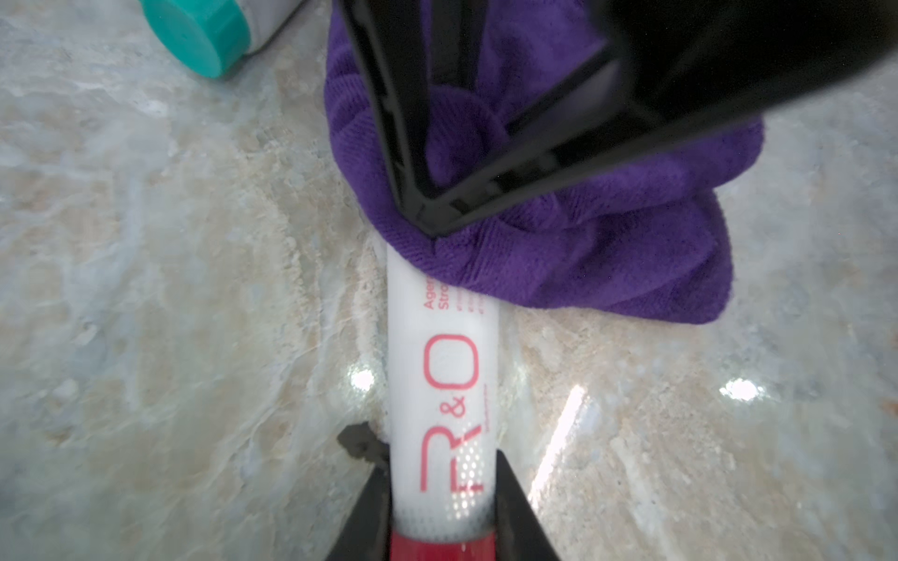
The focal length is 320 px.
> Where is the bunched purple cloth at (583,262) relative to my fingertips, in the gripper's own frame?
Move 46 millimetres to the right, 46 millimetres up and 33 millimetres forward.
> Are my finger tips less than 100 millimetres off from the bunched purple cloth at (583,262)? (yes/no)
Yes.
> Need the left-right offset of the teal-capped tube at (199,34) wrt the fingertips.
87 millimetres to the left.
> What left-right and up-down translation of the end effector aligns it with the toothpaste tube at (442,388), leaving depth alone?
1 millimetre to the left and 28 millimetres up.
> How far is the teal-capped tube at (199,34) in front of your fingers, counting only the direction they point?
Approx. 74 millimetres.
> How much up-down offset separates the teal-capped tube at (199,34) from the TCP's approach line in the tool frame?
111 millimetres up.
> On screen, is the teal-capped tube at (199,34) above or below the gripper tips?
In the picture, the teal-capped tube at (199,34) is above the gripper tips.
